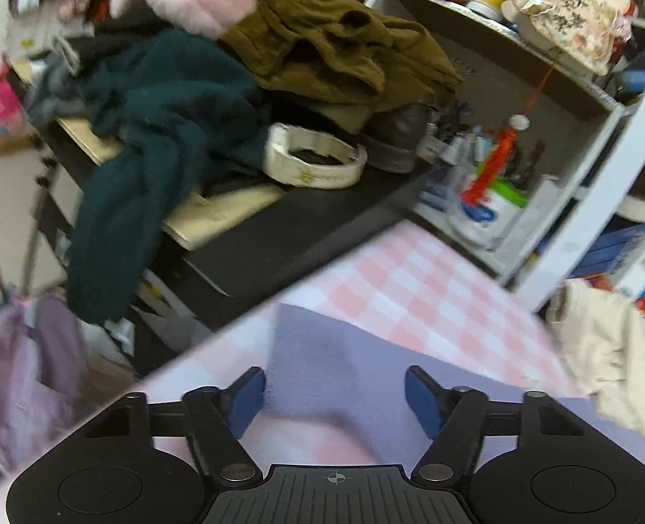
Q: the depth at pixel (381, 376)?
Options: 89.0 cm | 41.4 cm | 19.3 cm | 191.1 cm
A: 19.3 cm
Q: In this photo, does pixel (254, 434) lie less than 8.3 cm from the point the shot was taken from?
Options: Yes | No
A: No
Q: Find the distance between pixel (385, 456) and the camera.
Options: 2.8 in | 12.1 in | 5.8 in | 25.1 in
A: 5.8 in
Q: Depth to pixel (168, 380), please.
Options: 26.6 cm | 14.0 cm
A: 14.0 cm
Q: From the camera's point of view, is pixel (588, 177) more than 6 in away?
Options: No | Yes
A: Yes
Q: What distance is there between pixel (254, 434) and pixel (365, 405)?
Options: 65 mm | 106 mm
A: 65 mm
